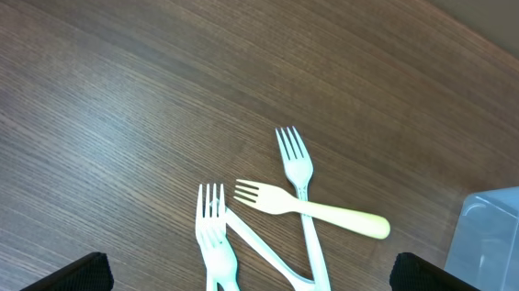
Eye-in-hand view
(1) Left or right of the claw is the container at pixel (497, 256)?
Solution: Right.
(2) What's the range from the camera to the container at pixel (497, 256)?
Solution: 312mm.
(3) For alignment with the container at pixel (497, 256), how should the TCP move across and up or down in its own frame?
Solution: 258mm right, 156mm down.
